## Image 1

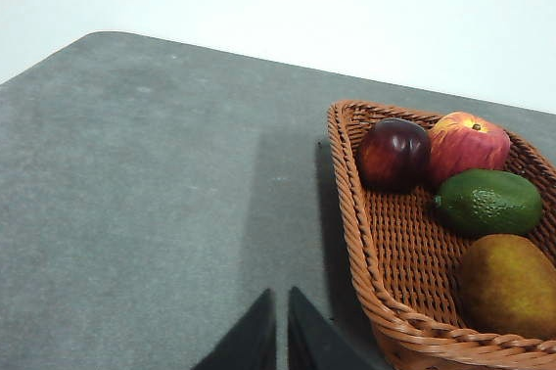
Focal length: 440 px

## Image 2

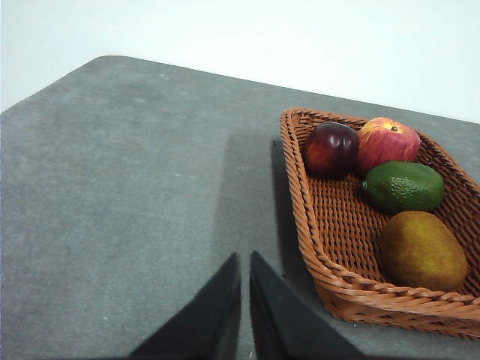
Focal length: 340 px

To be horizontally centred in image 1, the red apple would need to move left.
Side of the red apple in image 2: right.
